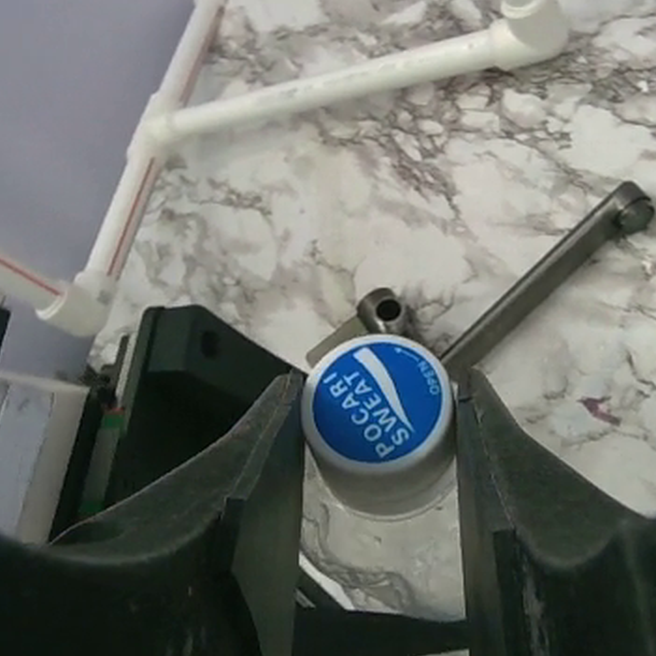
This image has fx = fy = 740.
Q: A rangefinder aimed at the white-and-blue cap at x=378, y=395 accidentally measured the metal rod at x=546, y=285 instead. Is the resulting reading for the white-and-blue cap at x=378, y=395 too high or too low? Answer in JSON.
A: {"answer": "too high"}
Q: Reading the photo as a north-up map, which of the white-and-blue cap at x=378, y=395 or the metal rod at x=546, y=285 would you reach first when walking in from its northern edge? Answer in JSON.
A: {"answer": "the metal rod"}
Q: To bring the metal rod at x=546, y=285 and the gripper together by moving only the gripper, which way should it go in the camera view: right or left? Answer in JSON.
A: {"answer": "right"}
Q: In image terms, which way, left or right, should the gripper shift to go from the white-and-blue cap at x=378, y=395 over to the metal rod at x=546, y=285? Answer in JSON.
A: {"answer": "right"}
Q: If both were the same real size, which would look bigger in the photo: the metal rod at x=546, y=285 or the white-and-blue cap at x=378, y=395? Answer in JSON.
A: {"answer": "the white-and-blue cap"}
